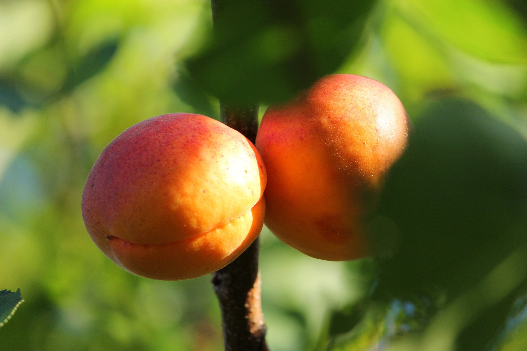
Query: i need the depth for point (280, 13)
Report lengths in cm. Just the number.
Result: 9.9
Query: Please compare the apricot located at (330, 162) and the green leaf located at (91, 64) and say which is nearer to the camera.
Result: apricot
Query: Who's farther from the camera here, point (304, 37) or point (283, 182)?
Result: point (283, 182)
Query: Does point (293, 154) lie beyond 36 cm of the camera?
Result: No
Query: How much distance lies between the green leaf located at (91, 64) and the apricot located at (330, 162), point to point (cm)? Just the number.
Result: 12.7
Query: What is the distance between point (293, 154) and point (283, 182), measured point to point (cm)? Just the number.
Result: 0.8
